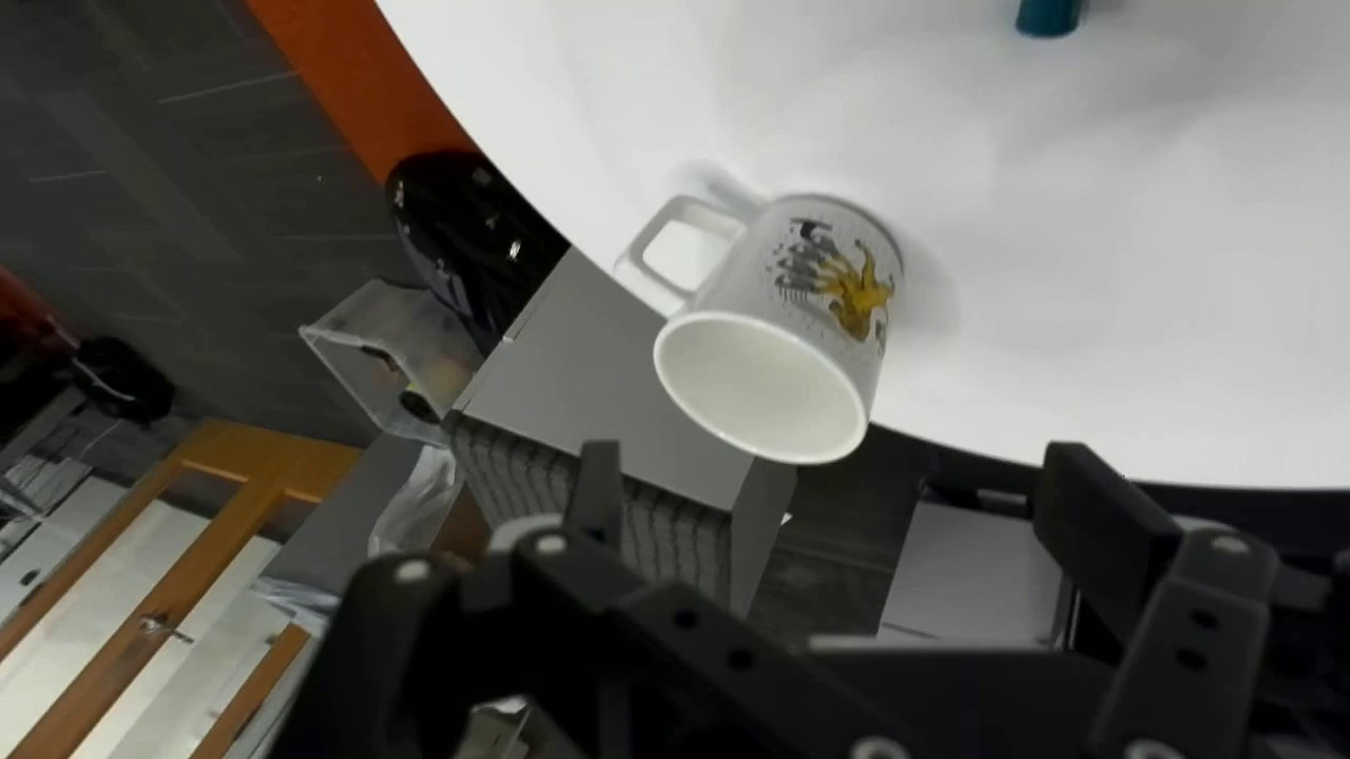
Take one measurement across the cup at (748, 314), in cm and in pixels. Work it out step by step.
Real size ≈ 10.8 cm
Endpoints: (720, 436), (776, 200)
Size in the image = √((776 − 720)² + (436 − 200)²) = 243 px
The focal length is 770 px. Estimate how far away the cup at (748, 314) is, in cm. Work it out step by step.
Distance from the camera = focal length × real size ÷ size in the image = 770 × 10.8 ÷ 243 = 34.2 cm
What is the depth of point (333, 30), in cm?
148.6
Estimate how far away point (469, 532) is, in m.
2.215
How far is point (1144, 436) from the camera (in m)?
0.382
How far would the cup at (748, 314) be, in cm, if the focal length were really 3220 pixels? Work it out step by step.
Distance from the camera = focal length × real size ÷ size in the image = 3220 × 10.8 ÷ 243 = 143.1 cm
